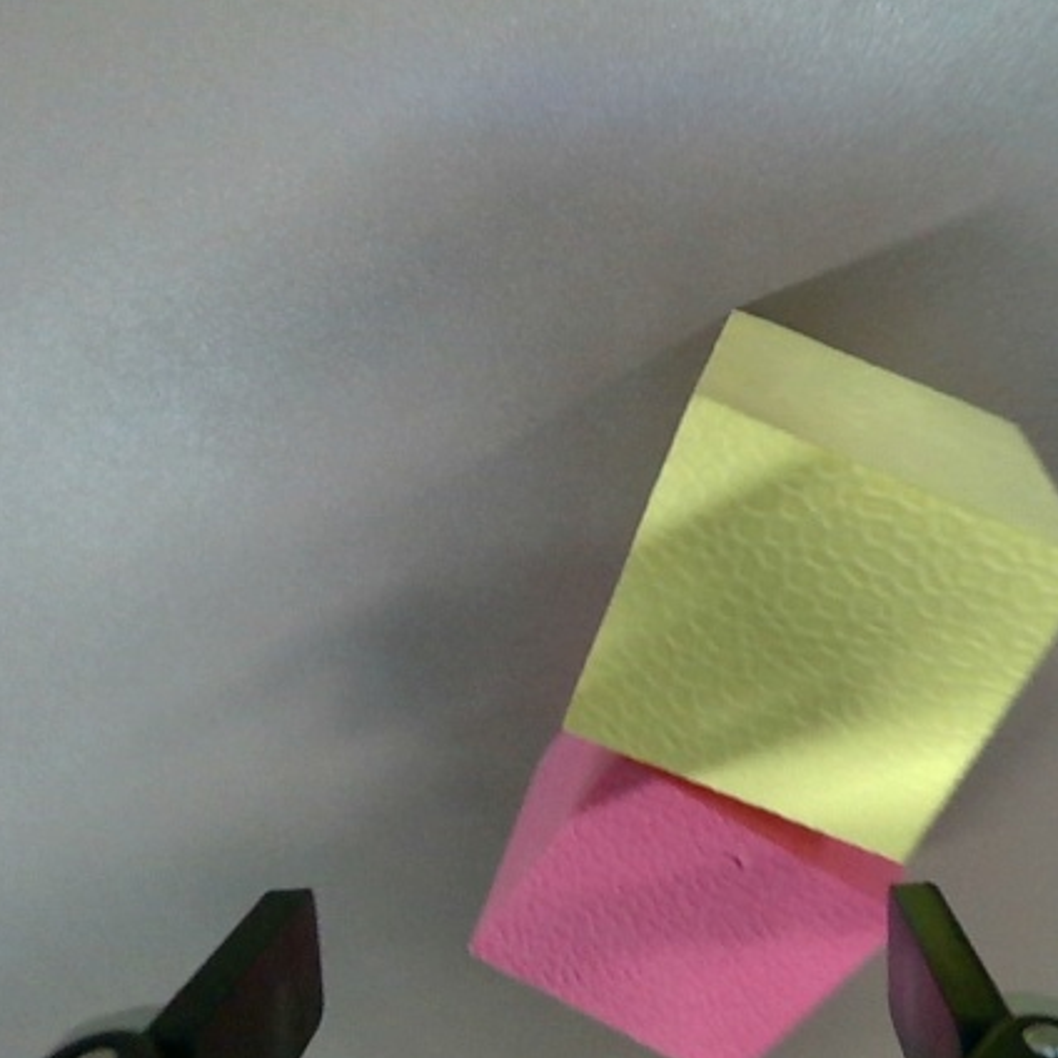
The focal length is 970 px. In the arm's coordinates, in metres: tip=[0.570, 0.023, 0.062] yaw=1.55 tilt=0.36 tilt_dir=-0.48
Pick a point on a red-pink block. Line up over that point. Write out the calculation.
Red-pink block: at (677, 919)
Where the gripper would land: (616, 865)
Gap right in the picture ≈ 0.010 m
Gap up in the picture ≈ -0.011 m
Picture right, in the arm's axes = (cos(yaw), sin(yaw)) = (cos(1.55), sin(1.55)) = (0.021, 1.000)
Picture up, in the arm's axes = (-sin(yaw), cos(yaw)) = (-1.000, 0.021)
Move = gap right × picture right + gap up × picture up = 0.010 × (0.021, 1.000) + (-0.011) × (-1.000, 0.021) = (0.011, 0.010) m
Target = tip + move = (0.570, 0.023) + (0.011, 0.010) = (0.581, 0.033) m
Length of the move = √(0.011² + 0.010²) = 0.015 m
Already lined up (within 0.02 m)? 0.015 < 0.02, so yes
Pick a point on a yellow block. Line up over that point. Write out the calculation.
Yellow block: at (837, 587)
Where the gripper would land: (616, 865)
Gap right in the picture ≈ 0.034 m
Gap up in the picture ≈ 0.060 m
Picture right, in the arm's axes = (cos(yaw), sin(yaw)) = (cos(1.55), sin(1.55)) = (0.021, 1.000)
Picture up, in the arm's axes = (-sin(yaw), cos(yaw)) = (-1.000, 0.021)
Move = gap right × picture right + gap up × picture up = 0.034 × (0.021, 1.000) + 0.060 × (-1.000, 0.021) = (-0.059, 0.035) m
Target = tip + move = (0.570, 0.023) + (-0.059, 0.035) = (0.511, 0.058) m
Length of the move = √((-0.059)² + 0.035²) = 0.069 m
Already lined up (within 0.02 m)? 0.069 ≥ 0.02, so no
